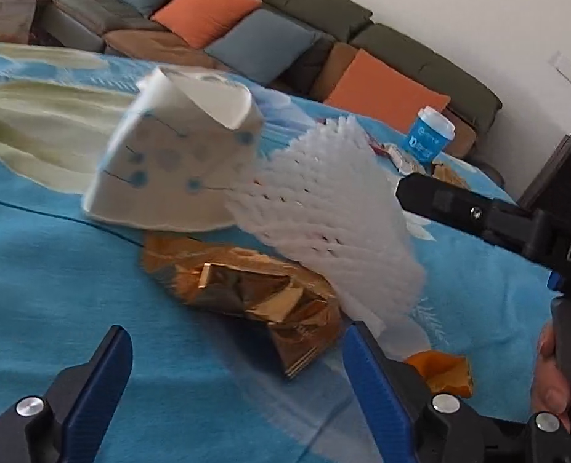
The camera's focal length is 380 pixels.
Are the camera and the gold foil wrapper located at 265,296 more than 23 cm apart? True or false?

False

what depth is pixel 389,18 at
Measure in centimetres.

~158.4 cm

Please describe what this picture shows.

The picture shows a blue patterned surface holding a spotted paper cup, crumpled shiny foil, a piece of white textured material and other small items, with black gripper parts in the foreground and a sofa behind.

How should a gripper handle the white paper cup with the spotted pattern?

It should be grasped gently, with light pressure, so that the thin paper is not crushed further.

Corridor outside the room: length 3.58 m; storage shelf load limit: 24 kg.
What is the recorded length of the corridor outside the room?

The recorded length of the corridor is 3.58 m.

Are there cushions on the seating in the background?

Yes, there are.

